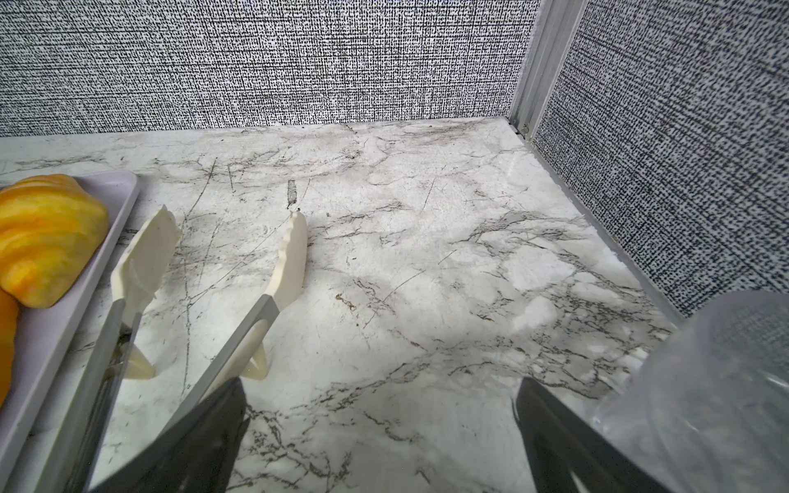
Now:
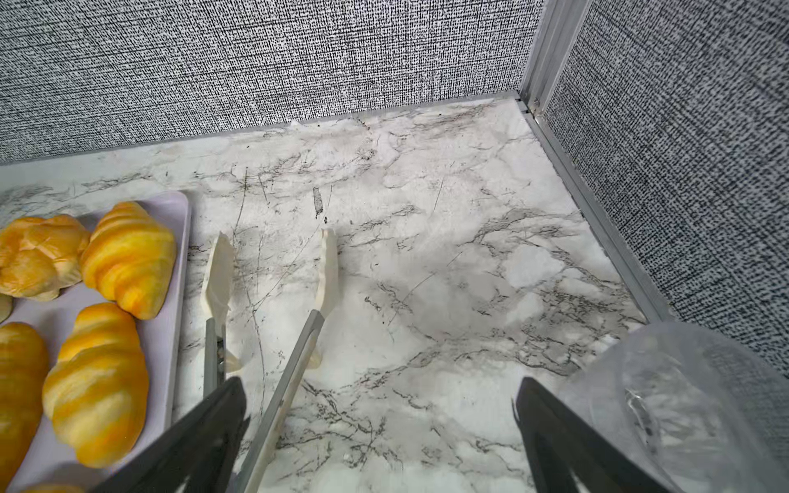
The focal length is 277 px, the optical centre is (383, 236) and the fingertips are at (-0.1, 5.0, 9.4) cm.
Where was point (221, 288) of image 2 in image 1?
[147, 266]
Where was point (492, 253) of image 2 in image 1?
[490, 252]
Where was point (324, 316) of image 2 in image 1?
[279, 307]
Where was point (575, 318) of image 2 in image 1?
[596, 327]
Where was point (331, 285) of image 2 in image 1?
[293, 269]
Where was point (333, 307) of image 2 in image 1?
[294, 300]
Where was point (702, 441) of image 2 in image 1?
out of view
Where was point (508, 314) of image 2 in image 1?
[514, 319]
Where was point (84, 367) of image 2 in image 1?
out of view
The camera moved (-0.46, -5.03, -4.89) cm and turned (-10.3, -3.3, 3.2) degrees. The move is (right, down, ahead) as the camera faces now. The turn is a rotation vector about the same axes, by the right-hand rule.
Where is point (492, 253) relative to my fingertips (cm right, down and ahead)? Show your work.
In image 1: (490, 252)
Lens distortion: small
Without the rotation = (490, 252) rotated by (10.3, 3.3, -3.2) degrees = (509, 195)
Shift in y = 195 - 253 = -58 px
Pixels from centre = 195 - 236 = -41 px
Depth = (focal length · move down - pixels from centre · move ahead) / shift = (277 · (-5.03) - (-41) · (-4.89)) / (-58) = (-1393.31 - 200.49) / (-58) = -1593.8 / (-58) = 27.5 cm
Right of the camera ≈ 10.8 cm
Down from the camera ≈ 1.5 cm
From the fingertips = (right, down, depth) - fingertips = (10.8, 1.5, 27.5) - (-0.1, 5.0, 9.4) = (10.9, -3.5, 18.1) cm
Would closing now pinch that exact spot? no
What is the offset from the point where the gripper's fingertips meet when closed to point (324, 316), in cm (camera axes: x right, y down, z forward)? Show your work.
In image 1: (279, 307)
Lens distortion: small
Without the rotation = (279, 307) rotated by (10.3, 3.3, -3.2) degrees = (302, 260)
Shift in y = 260 - 316 = -56 px
Pixels from centre = 260 - 236 = 24 px
Depth = (focal length · move down - pixels from centre · move ahead) / shift = (277 · (-5.03) - 24 · (-4.89)) / (-56) = (-1393.31 - (-117.36)) / (-56) = -1275.95 / (-56) = 22.8 cm
Right of the camera ≈ -4.8 cm
Down from the camera ≈ 6.1 cm
From the fingertips = (right, down, depth) - fingertips = (-4.8, 6.1, 22.8) - (-0.1, 5.0, 9.4) = (-4.7, 1.1, 13.4) cm
Would closing now pinch that exact spot? no
